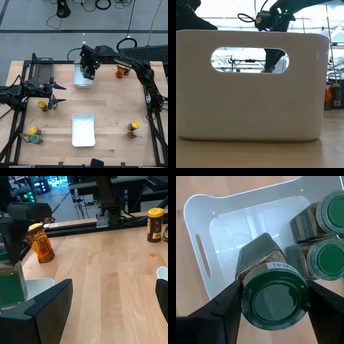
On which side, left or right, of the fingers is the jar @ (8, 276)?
Left.
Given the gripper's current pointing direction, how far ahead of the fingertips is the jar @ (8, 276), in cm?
13.1 cm.
